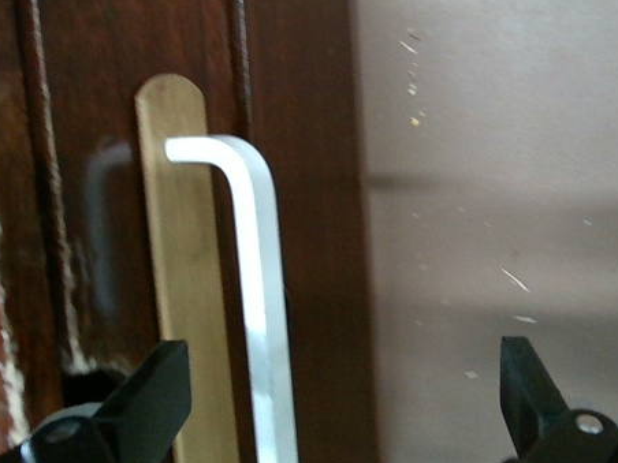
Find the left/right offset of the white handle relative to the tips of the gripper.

Left by 3.3 cm.

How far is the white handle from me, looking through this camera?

Roughly 15.9 cm.

